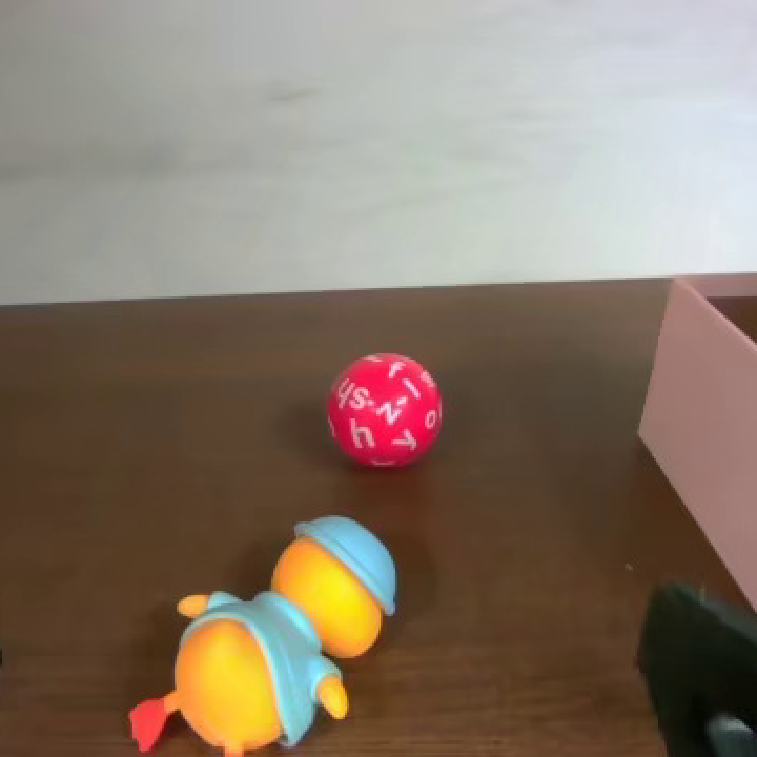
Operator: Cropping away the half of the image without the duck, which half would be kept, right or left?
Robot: Left
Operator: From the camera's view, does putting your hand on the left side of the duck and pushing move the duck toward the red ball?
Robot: Yes
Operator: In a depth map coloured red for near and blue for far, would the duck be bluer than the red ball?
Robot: No
